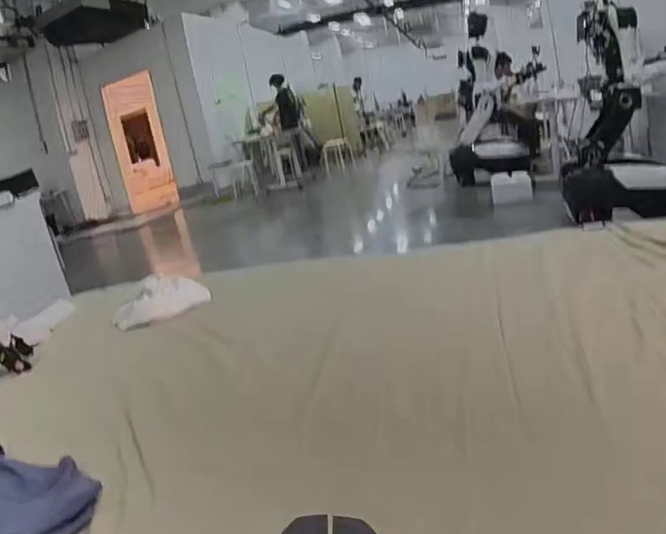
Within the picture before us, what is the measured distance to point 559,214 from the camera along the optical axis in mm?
2985

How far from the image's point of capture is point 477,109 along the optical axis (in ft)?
13.190

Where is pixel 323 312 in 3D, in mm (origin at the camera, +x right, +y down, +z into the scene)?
(-18, 84, 904)

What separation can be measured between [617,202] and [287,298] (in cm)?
217.2

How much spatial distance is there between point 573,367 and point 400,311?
34.1 cm

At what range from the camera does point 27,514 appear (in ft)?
1.467

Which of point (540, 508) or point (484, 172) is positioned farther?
point (484, 172)

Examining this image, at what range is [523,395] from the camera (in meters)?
0.541

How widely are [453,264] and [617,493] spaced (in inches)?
26.70

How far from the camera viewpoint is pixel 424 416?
0.552 metres

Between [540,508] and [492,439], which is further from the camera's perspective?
[492,439]

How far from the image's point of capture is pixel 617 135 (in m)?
2.395

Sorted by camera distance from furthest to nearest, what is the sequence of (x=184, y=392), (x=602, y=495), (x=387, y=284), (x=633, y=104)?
1. (x=633, y=104)
2. (x=387, y=284)
3. (x=184, y=392)
4. (x=602, y=495)

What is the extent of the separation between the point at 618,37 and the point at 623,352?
7.556 feet

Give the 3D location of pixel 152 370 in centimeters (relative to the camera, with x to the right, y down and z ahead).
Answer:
(-32.3, 18.2, 81.1)

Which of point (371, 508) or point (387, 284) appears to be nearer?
point (371, 508)

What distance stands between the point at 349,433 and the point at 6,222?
278.1 centimetres

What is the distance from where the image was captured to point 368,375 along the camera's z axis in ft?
2.186

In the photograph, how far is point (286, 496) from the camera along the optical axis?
0.464 m

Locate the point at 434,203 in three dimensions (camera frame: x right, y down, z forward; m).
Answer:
(0.831, -0.532, 3.911)

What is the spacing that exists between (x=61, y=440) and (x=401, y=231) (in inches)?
114.56

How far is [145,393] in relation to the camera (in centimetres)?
73.5

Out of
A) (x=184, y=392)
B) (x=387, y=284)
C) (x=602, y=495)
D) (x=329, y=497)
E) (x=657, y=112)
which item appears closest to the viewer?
(x=602, y=495)
